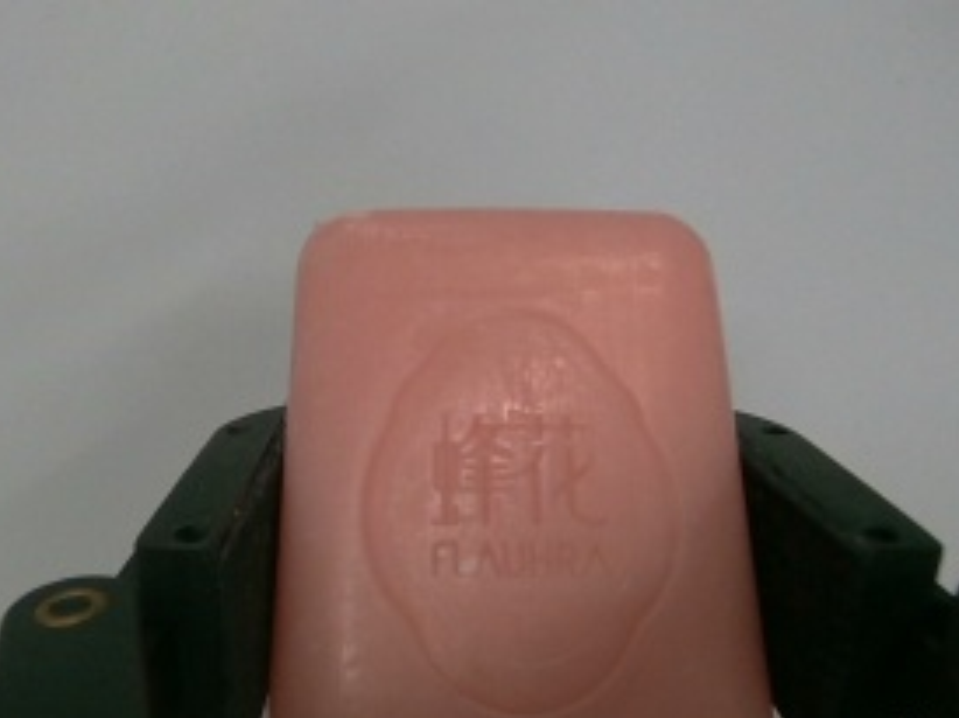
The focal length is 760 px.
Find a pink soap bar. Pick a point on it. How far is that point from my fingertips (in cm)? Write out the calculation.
Where the fingertips would meet: pixel (481, 471), depth: about 11.4 cm
Pink soap bar: pixel (523, 674), depth: about 7.3 cm
Forward = object depth - fingertip depth = 7.3 - 11.4 = -4.1 cm
Right of the fingertips: about 0.1 cm
Down from the fingertips: about 1.7 cm
Straight-line distance = sqrt(forward^2 + right^2 + down^2) = sqrt((-4.1)^2 + 0.1^2 + 1.7^2) = 4.4 cm
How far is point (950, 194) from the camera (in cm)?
16.6
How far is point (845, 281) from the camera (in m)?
0.157
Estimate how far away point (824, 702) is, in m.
0.072
